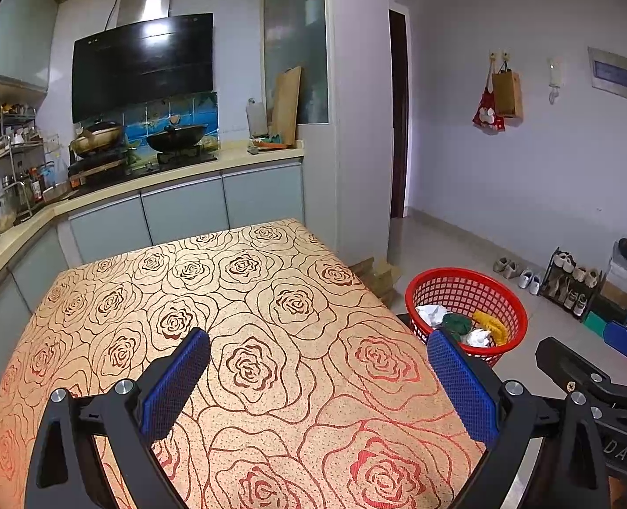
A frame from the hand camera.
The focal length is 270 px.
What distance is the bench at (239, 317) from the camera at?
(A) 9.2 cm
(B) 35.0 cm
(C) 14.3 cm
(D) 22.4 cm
B
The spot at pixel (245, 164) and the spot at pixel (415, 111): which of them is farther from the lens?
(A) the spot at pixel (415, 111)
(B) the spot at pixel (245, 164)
A
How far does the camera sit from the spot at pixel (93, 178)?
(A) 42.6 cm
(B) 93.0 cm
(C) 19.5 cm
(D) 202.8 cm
B
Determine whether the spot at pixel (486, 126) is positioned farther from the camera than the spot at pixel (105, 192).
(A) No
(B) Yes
B
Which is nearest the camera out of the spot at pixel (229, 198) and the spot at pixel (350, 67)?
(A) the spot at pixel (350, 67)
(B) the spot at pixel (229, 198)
A
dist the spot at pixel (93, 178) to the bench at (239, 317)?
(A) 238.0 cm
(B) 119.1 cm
B
